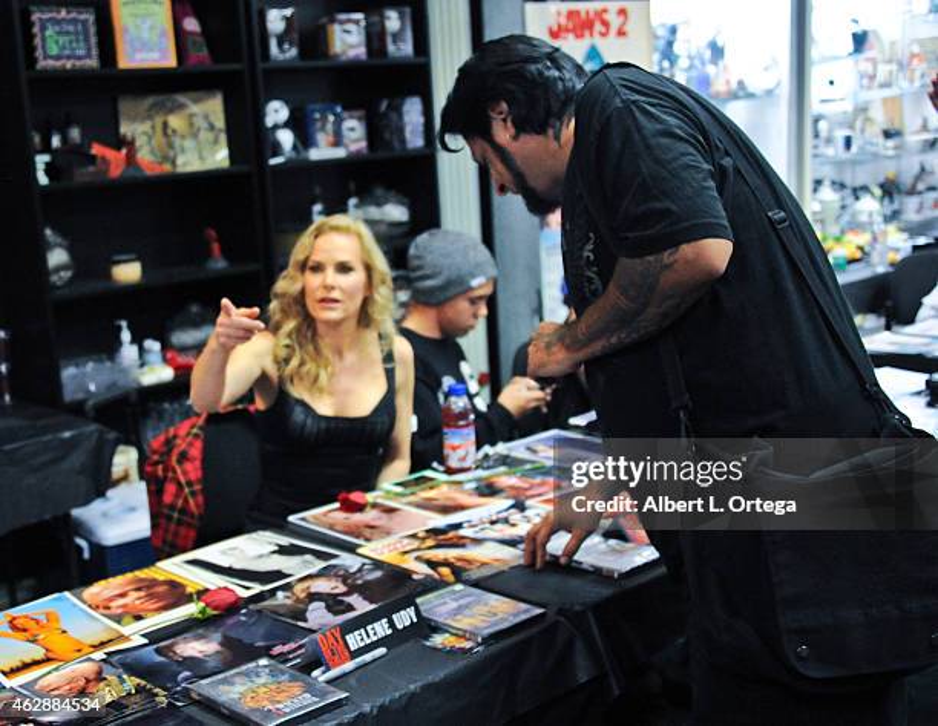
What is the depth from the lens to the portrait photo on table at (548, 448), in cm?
293.4
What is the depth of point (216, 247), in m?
4.418
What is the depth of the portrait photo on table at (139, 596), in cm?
207.0
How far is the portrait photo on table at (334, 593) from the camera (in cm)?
200.8
